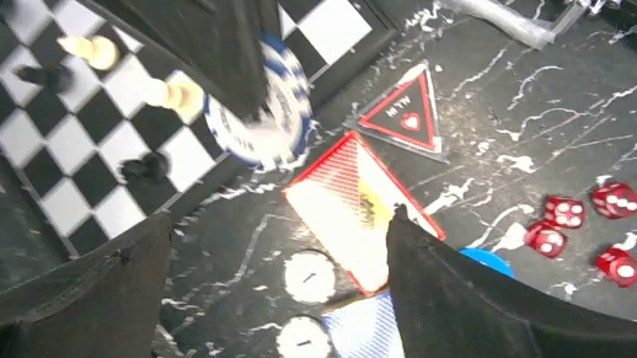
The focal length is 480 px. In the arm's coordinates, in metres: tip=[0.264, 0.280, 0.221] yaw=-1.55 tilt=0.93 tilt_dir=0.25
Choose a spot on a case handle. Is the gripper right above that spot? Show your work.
Case handle: at (492, 10)
Where the gripper would land: (357, 201)
Error right in the picture ~ 0.086 m
Error up in the picture ~ 0.122 m
Picture right, in the arm's axes = (cos(yaw), sin(yaw)) = (cos(-1.55), sin(-1.55)) = (0.021, -1.000)
Picture up, in the arm's axes = (-sin(yaw), cos(yaw)) = (1.000, 0.021)
Move = error right * picture right + error up * picture up = 0.086 * (0.021, -1.000) + 0.122 * (1.000, 0.021) = (0.124, -0.083) m
Goal = tip + move = (0.264, 0.280) + (0.124, -0.083) = (0.388, 0.197) m
Distance to move = sqrt(0.124**2 + (-0.083)**2) = 0.149 m
Lined up (within 0.02 m)? 0.149 >= 0.02, so no
